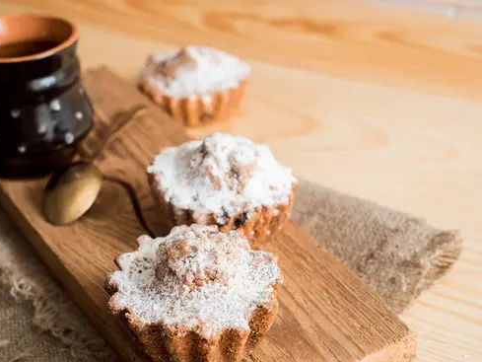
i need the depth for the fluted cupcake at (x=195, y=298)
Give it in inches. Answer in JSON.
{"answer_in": 19.3}
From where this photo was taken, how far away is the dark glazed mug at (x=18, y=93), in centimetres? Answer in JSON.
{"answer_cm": 57.4}
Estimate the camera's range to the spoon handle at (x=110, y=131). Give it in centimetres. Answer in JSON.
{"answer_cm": 63.4}
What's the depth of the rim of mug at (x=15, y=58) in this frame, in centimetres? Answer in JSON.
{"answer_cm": 57.3}
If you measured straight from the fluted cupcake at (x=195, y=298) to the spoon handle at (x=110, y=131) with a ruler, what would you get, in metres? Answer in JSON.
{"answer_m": 0.173}
